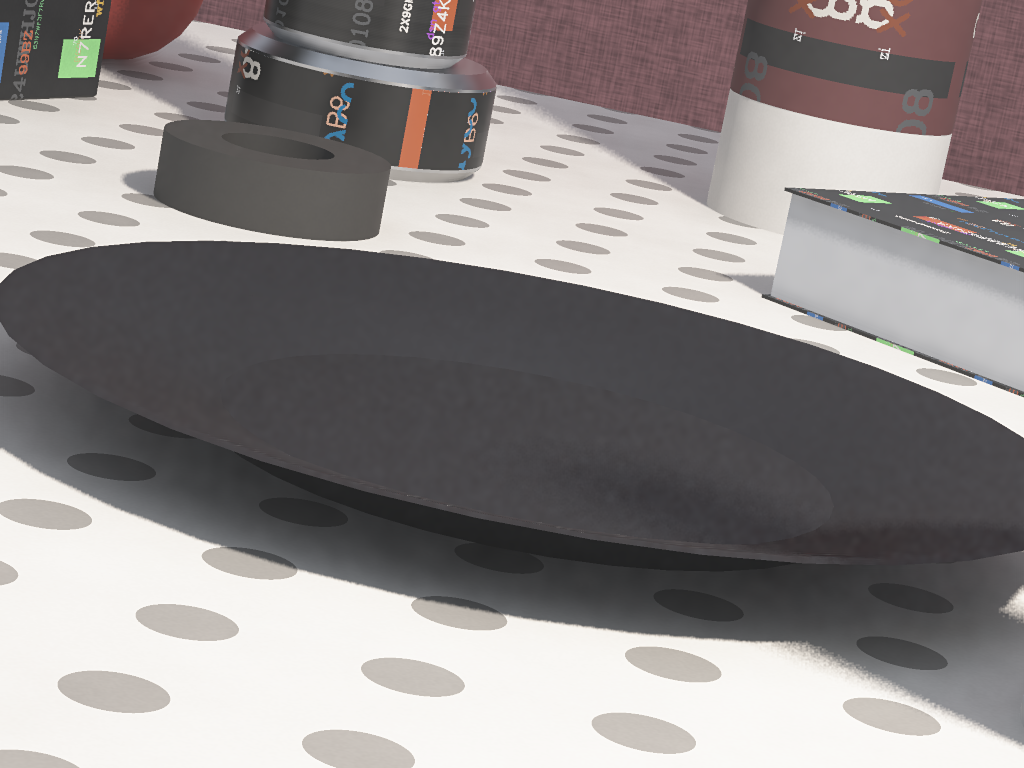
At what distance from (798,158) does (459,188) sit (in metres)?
0.114

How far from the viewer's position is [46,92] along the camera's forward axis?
0.920 metres

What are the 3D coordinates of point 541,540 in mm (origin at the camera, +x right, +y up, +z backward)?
(5, -28, -514)

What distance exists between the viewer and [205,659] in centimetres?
43.6

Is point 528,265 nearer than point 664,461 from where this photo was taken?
No

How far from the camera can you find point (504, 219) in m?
0.865

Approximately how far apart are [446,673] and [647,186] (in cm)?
54.8

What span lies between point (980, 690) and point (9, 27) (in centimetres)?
49.4

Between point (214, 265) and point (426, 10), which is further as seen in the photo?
point (426, 10)

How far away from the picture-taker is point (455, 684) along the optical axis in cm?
44.6

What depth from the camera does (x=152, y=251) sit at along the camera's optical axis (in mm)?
639

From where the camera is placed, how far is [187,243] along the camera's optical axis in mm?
652

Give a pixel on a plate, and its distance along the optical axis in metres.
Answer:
(526,407), 0.617 metres

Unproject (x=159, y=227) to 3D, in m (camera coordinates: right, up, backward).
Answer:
(-0.093, 0.041, -0.753)

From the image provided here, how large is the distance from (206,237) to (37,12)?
0.186 metres

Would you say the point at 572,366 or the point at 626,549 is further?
the point at 572,366

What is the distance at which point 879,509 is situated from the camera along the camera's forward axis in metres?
0.575

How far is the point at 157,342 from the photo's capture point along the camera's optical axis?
0.588m
